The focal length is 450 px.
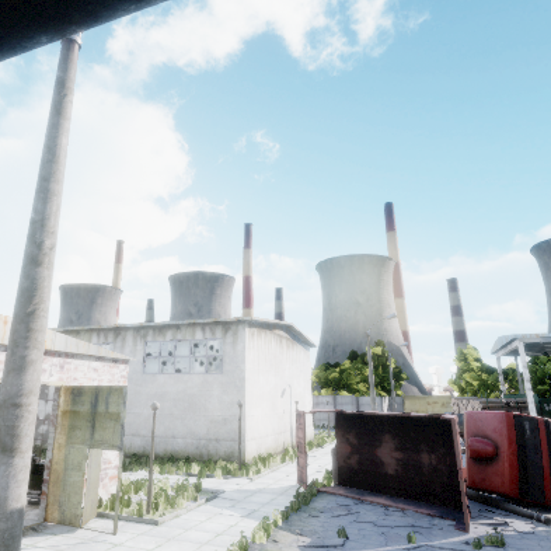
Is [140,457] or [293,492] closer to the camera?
[293,492]

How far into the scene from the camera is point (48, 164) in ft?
17.8

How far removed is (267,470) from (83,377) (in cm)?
1283

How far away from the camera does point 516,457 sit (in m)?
17.1

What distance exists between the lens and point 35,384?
15.9ft

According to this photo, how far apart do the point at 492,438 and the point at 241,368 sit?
13.2 metres

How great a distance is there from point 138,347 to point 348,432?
1499cm

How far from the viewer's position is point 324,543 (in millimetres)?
12609

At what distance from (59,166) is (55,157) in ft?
0.39

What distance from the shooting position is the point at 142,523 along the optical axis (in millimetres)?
13696

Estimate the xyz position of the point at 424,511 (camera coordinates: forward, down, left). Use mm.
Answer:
(16021, 7767, -4796)

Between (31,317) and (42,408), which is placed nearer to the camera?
(31,317)

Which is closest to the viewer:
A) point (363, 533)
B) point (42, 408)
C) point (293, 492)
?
point (363, 533)

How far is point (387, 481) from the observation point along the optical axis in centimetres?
1844

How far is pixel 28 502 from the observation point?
50.1 feet

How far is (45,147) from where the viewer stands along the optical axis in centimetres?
550

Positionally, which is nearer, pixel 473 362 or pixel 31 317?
pixel 31 317

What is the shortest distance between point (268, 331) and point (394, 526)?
57.6 ft

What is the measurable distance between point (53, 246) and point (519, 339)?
37.7 m

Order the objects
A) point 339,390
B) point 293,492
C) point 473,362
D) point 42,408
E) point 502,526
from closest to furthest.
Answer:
1. point 502,526
2. point 293,492
3. point 42,408
4. point 339,390
5. point 473,362

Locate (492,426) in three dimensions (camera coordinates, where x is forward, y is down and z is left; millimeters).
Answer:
(17801, 5492, -7825)

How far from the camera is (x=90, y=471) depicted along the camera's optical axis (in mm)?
13194

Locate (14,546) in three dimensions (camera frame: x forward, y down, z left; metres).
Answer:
(4.44, 2.73, 2.66)
